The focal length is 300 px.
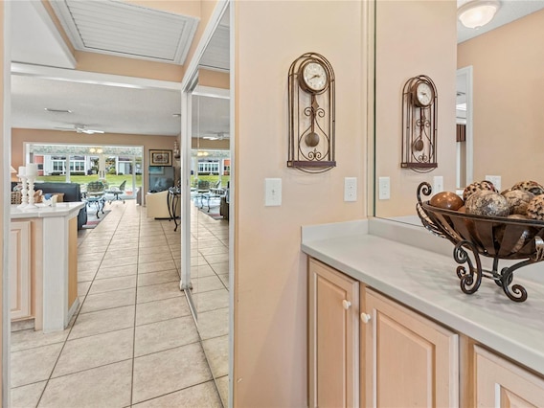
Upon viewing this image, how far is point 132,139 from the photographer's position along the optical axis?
34.4 ft

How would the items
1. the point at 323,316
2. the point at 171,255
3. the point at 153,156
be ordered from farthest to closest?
the point at 153,156 > the point at 171,255 > the point at 323,316

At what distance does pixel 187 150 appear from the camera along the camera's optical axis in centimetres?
323

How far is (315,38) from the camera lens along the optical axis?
1445 millimetres

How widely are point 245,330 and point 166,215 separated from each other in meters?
7.26

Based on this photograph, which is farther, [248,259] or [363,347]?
[248,259]

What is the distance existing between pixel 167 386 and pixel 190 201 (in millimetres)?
1768

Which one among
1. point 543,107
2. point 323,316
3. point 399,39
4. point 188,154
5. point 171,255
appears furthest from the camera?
point 171,255

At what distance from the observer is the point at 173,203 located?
7603 mm

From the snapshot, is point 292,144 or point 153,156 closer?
point 292,144

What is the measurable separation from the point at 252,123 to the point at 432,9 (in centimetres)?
107

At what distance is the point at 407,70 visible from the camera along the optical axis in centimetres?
156

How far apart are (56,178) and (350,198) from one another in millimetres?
13066

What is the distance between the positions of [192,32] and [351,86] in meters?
1.69

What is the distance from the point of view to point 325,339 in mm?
1256

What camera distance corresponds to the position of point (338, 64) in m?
1.51

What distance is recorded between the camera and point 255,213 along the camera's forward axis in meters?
1.34

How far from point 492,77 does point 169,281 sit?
348cm

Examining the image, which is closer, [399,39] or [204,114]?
[399,39]

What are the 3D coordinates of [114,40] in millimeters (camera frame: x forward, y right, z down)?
(2756, -1413, -1468)

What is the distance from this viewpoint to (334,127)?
149 centimetres

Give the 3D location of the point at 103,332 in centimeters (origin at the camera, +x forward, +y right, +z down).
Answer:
(240, -131, 101)

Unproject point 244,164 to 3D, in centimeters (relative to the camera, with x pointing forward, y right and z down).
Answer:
(131, -12, -17)
